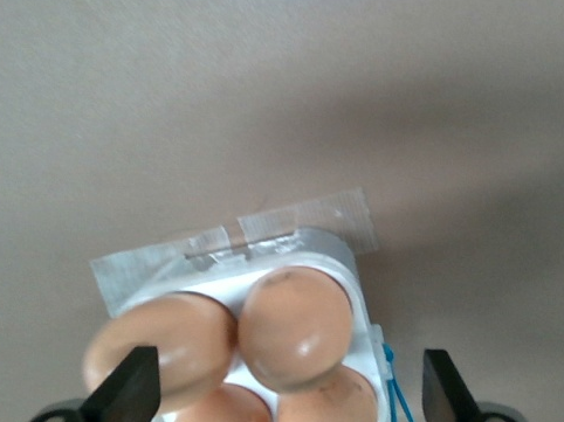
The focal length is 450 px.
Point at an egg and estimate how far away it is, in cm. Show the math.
Pixel: (164, 350)
Edges: (100, 329), (229, 370)
Size in the image = √((229 − 100)² + (370 − 329)²) = 135 px
Real size ≈ 4.6 cm
Depth = focal length × real size ÷ size in the image = 450 × 4.6 ÷ 135 = 15.3 cm
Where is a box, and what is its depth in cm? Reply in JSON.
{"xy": [335, 251], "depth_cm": 18.5}
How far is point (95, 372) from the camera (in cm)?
14.5
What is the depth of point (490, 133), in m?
0.19
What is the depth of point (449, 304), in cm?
20.8
